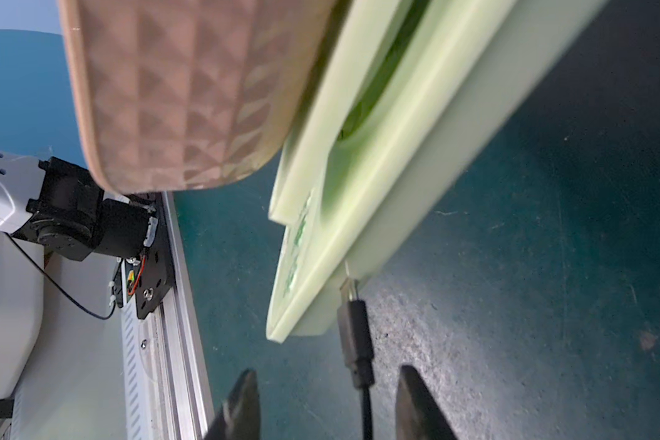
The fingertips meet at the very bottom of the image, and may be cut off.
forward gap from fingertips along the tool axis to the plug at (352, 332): 0.007m.
